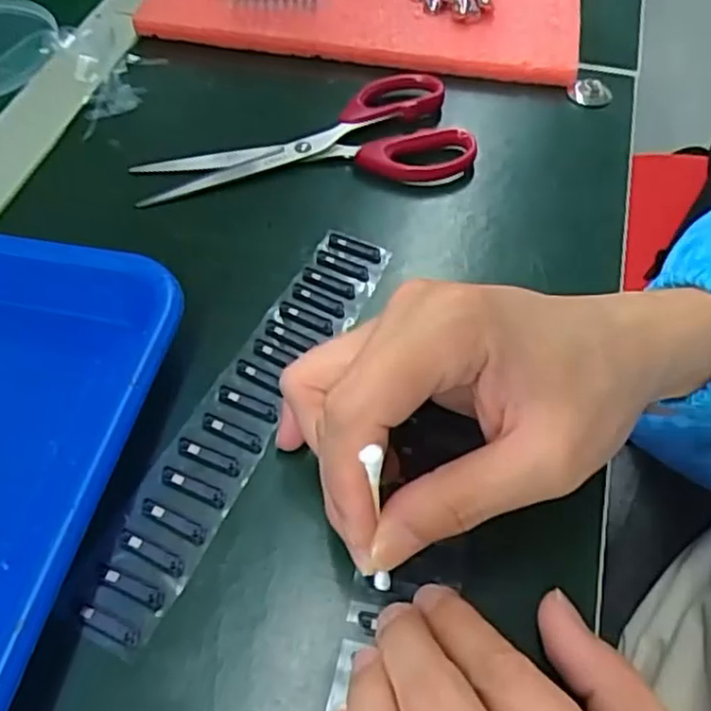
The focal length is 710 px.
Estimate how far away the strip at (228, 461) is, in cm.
28.4
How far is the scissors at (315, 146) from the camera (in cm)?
37.2
